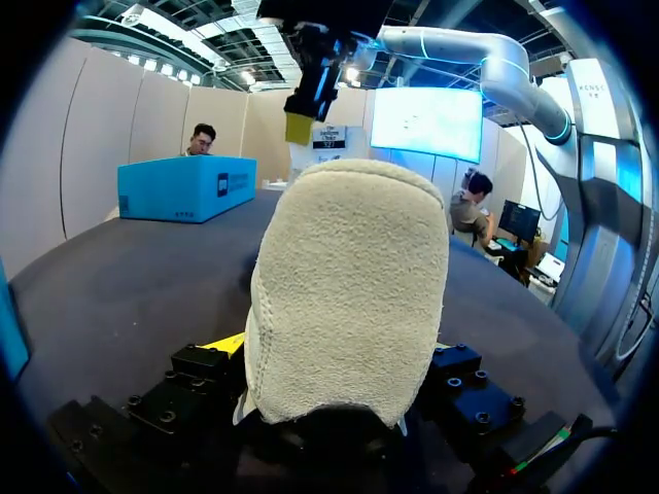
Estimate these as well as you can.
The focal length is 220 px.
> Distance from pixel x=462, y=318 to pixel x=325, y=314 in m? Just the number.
0.212
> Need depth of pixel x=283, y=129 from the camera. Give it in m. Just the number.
2.185
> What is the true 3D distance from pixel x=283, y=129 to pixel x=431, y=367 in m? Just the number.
2.629
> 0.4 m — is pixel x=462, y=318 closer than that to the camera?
Yes
